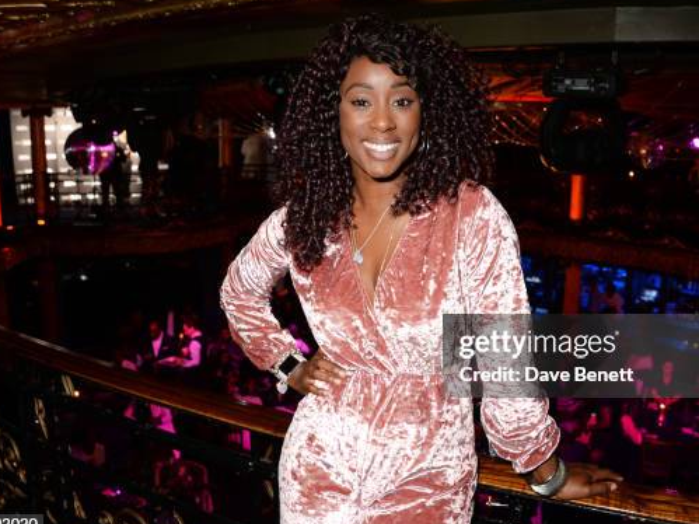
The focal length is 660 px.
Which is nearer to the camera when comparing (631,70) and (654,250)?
(631,70)

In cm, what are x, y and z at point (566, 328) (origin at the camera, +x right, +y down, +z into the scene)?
(420, 129, 1264)

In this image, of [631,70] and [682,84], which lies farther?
[682,84]

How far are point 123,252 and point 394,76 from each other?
1383cm

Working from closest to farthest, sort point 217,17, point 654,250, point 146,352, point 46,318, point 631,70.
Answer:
point 217,17 < point 631,70 < point 146,352 < point 654,250 < point 46,318

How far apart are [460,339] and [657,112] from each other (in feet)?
25.6

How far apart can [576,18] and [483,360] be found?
3399 mm

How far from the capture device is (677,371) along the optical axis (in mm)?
11889

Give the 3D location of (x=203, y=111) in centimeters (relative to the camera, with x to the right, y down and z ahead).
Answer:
(-240, -248, 1090)

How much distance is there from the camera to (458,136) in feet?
4.63

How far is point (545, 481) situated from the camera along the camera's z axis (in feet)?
4.52

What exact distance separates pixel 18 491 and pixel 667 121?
8996mm

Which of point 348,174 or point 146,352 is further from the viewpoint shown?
point 146,352

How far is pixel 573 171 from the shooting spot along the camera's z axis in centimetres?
494

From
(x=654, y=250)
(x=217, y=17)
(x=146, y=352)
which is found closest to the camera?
(x=217, y=17)

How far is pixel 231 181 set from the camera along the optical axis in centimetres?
1656

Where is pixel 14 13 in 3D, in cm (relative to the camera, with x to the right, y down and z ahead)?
(-123, -91, 245)

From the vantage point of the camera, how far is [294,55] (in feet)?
16.5

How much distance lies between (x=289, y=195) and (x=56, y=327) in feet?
46.9

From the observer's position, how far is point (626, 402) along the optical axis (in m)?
8.30

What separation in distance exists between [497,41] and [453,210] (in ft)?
10.8

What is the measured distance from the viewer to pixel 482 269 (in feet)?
4.14

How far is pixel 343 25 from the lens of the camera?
1.39m
